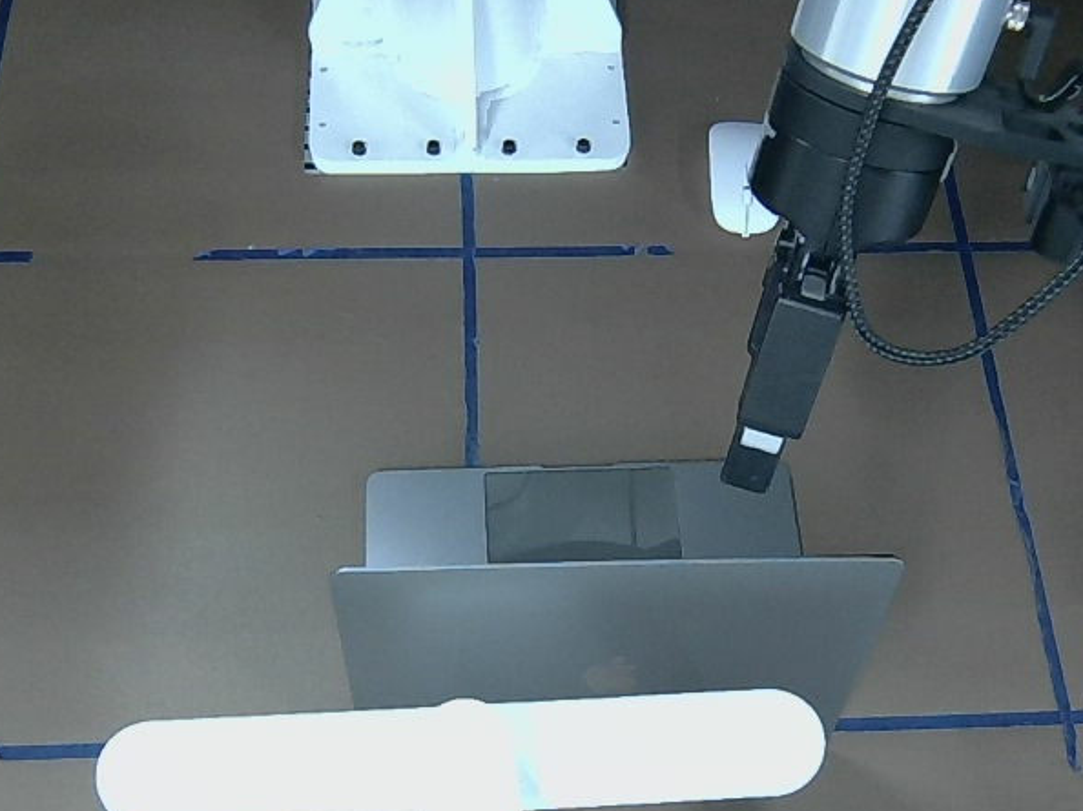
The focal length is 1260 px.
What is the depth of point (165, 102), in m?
1.049
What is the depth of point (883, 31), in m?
0.443
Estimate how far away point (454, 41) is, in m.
0.977
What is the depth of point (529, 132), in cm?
103.0
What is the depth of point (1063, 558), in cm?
91.3
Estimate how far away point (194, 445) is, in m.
0.919
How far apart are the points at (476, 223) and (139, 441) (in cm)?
31.6
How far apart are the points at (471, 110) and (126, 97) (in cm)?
29.7
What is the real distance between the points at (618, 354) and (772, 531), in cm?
18.6
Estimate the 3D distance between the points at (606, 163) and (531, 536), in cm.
34.9
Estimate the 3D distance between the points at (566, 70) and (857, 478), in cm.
43.6
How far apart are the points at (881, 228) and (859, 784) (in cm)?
44.5
